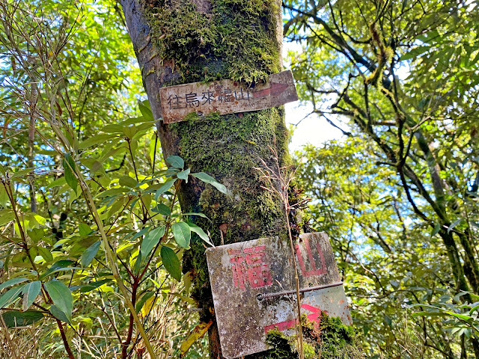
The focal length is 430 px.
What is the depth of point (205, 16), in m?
1.113
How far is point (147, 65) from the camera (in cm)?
113.6
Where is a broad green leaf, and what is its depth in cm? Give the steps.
Pixel: (90, 286)
Edge pixels: (70, 291), (111, 280)
Size in the image = √((111 − 70)² + (291 − 280)²) = 42 px
Physical size ≈ 9.1 cm
Depth = focal length × physical size ÷ size in the image = 430 × 9.1 ÷ 42 = 93.2 cm
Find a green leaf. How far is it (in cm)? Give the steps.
Pixel: (60, 297)
Edge pixels: (50, 280), (71, 316)
Size in the image = √((71 − 50)² + (316 − 280)²) = 42 px
Physical size ≈ 7.5 cm
Depth = focal length × physical size ÷ size in the image = 430 × 7.5 ÷ 42 = 76.8 cm
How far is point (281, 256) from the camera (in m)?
0.984
